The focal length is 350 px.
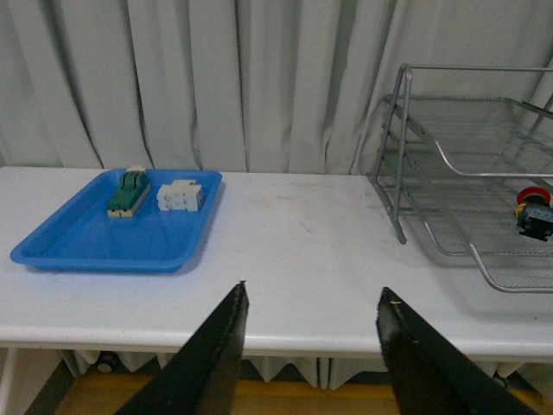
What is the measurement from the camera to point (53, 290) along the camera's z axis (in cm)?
47.1

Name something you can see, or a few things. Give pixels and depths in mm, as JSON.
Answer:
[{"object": "green-and-cream switch block", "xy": [128, 189], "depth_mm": 666}, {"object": "white breaker", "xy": [179, 196], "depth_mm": 638}, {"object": "rack", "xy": [400, 156], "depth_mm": 585}]

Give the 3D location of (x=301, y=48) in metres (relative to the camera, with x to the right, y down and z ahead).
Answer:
(0.048, -0.301, 0.631)

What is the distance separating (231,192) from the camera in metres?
0.729

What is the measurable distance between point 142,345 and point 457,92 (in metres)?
0.677

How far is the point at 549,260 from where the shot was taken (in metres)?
0.537

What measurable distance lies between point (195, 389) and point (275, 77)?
2.246 feet

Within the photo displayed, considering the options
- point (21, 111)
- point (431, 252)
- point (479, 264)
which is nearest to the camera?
point (479, 264)

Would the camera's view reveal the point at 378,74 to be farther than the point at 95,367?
No

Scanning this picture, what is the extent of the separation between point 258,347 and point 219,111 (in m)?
0.488

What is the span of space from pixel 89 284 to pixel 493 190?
79.5 cm

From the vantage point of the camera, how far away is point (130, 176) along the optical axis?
0.683 meters

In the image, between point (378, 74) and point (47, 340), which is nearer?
point (47, 340)

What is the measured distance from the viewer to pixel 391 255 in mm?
546

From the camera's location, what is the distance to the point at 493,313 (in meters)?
0.443

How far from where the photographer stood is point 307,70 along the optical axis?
2.135 feet

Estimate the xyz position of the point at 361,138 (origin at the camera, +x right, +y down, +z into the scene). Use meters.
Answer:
(0.179, -0.155, 0.723)

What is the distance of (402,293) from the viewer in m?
0.474
